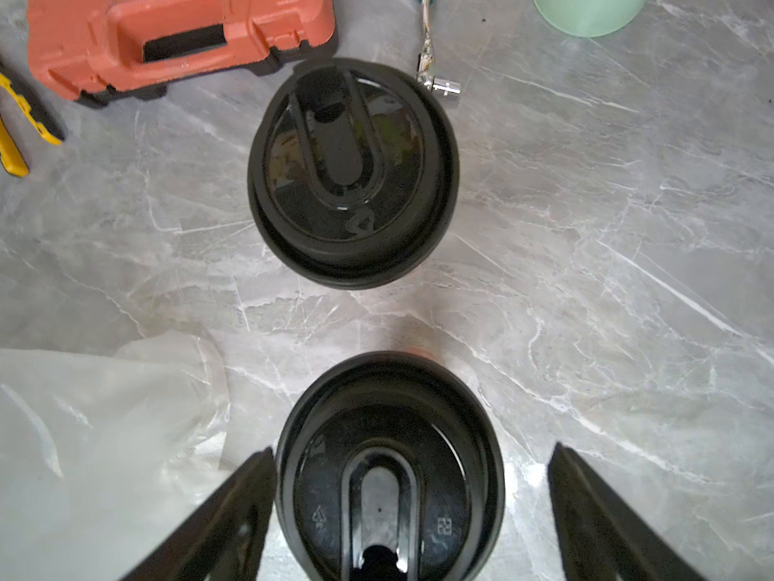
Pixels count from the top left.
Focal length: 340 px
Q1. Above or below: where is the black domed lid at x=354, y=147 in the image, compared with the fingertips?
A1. Above

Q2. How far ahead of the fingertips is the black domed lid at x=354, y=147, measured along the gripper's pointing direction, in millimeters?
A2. Around 70 mm

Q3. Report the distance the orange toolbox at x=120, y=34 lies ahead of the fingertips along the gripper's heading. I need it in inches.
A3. Around 11.2 in

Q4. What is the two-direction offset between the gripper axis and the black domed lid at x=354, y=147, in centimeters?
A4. 2.0 cm to the left and 7.2 cm up

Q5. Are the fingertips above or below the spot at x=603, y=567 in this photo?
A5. Above

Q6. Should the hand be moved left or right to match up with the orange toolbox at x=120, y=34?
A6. Left

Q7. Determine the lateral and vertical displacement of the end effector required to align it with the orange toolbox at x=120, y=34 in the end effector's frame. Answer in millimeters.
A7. 249 mm to the left and 133 mm up

